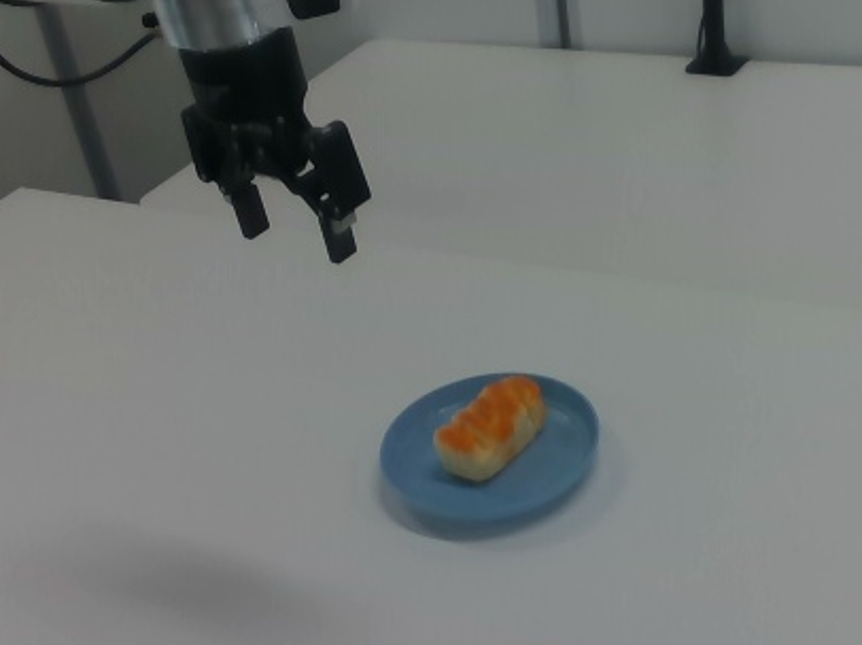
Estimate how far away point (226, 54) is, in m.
0.839
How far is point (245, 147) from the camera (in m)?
0.887
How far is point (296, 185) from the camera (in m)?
0.869
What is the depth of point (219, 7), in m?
0.793
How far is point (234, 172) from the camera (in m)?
0.907
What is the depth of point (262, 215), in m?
0.960
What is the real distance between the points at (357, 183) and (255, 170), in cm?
8.2
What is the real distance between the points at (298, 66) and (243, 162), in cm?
8.8
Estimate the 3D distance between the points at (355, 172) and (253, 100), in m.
0.081
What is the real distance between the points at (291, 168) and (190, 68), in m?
0.093
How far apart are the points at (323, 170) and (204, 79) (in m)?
0.095
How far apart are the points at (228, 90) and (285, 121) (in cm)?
4.3
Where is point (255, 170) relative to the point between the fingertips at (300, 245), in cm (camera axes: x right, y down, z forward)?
-2.4, -4.9, -3.8
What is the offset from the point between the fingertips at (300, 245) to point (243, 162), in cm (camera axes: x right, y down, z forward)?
-3.4, -5.6, -3.4
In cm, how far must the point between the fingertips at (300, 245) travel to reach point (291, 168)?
7.8
